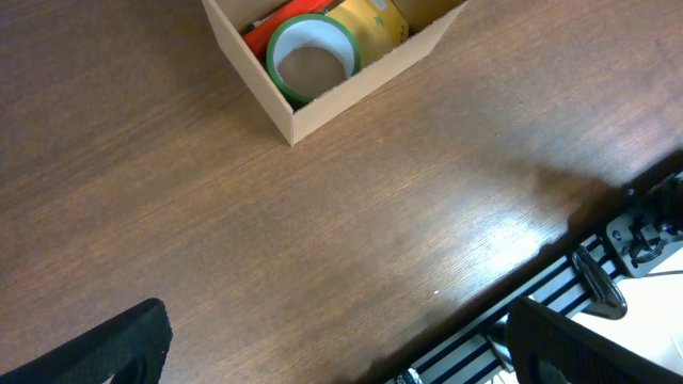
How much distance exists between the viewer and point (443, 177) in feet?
1.269

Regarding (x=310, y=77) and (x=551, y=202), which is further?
(x=551, y=202)

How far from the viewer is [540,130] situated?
0.410 m

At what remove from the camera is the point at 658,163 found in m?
0.427

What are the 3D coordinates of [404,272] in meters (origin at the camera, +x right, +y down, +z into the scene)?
(0.066, 0.085, 0.370)

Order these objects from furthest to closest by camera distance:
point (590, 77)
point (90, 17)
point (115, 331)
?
point (590, 77)
point (90, 17)
point (115, 331)

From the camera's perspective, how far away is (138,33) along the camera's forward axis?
1.173ft

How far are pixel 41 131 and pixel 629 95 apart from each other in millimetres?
666

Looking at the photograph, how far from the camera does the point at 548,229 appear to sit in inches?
15.67

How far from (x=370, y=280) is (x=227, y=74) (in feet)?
0.868

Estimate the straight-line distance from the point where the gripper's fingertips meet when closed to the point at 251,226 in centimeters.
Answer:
27.3

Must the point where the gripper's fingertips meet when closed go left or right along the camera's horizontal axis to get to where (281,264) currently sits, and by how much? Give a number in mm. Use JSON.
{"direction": "left", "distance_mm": 62}

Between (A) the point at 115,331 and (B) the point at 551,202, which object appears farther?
(B) the point at 551,202

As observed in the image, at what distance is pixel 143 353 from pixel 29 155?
36.3 cm

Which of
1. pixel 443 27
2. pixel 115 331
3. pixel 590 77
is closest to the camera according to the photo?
pixel 115 331

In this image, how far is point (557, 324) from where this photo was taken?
7.5 centimetres

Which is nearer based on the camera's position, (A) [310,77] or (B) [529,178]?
(A) [310,77]

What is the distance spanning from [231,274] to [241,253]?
0.023m

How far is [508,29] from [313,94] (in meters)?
0.256

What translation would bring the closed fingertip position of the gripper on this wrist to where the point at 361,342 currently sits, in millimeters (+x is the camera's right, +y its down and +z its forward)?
(20, 121, 261)

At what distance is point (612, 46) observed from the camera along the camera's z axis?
43.6cm

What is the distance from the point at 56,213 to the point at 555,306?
1.703ft

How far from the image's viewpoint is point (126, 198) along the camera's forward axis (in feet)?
1.111

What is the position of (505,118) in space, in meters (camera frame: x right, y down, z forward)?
(0.191, -0.087, 0.405)

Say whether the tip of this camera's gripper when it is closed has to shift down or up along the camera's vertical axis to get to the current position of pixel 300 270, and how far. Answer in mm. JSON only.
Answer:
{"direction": "down", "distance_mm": 46}

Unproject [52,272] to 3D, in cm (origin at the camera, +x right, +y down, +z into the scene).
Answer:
(-27.3, 7.5, 32.3)

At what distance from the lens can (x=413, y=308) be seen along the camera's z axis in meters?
0.367
